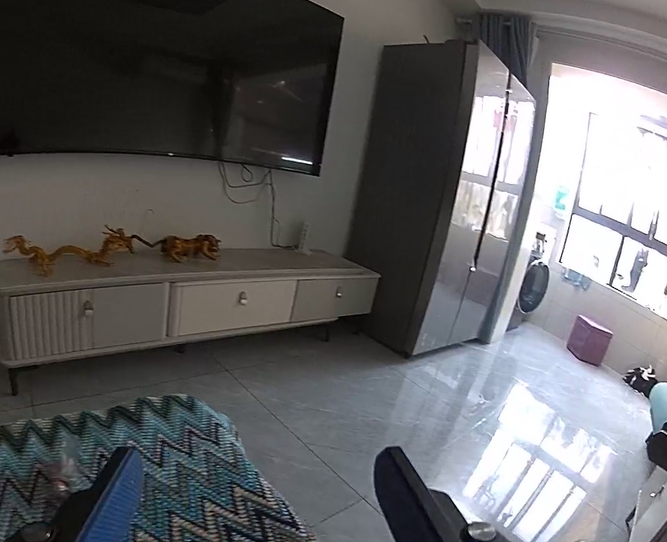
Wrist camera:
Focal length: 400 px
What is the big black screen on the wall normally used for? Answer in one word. Watching
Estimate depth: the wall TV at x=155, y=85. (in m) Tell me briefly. Estimated at 1.31m.
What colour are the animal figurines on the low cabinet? Golden
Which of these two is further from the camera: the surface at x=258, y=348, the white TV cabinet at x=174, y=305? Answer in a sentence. The surface at x=258, y=348 is further.
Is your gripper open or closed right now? It is open.
